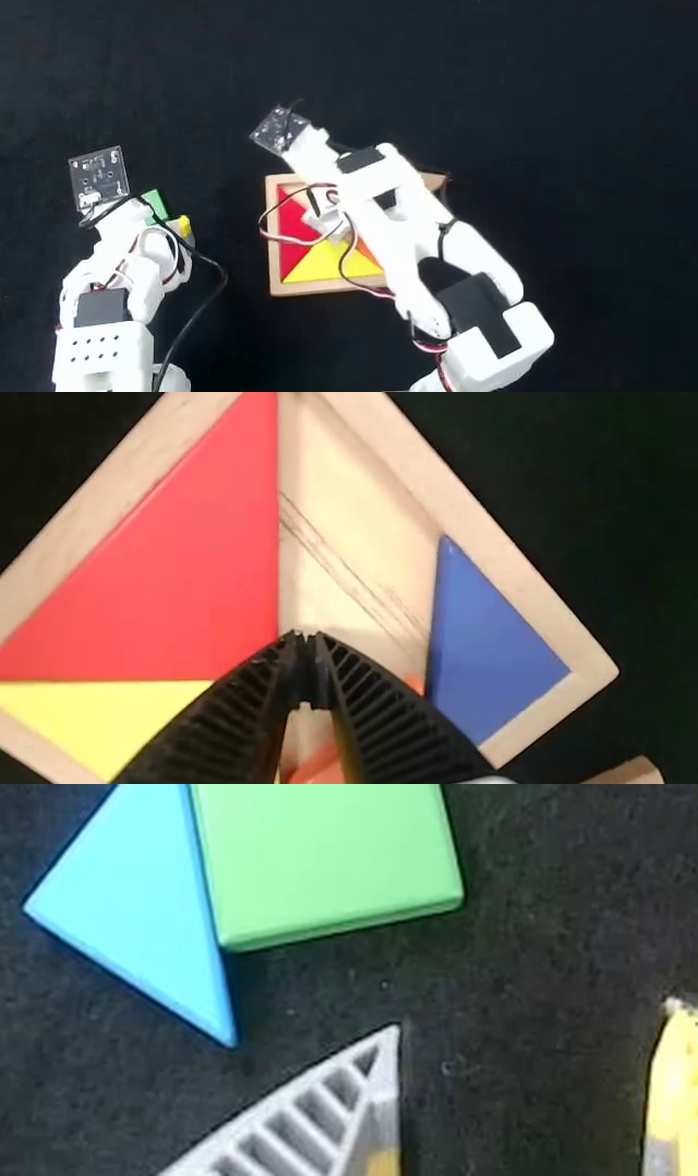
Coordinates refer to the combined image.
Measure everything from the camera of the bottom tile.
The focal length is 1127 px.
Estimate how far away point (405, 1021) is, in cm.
16.5
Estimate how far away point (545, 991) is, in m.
0.17
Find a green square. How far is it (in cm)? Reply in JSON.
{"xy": [319, 812], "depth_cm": 16.1}
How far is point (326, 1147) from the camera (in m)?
0.12
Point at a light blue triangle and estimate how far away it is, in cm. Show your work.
Location: (138, 906)
Endpoints: (27, 916), (206, 883)
Apparent size = sqrt((206 - 27)^2 + (916 - 883)^2) = 182 px
True size: about 2.4 cm
Distance from the camera = focal length * true size / apparent size = 1127 * 2.4 / 182 = 14.9 cm
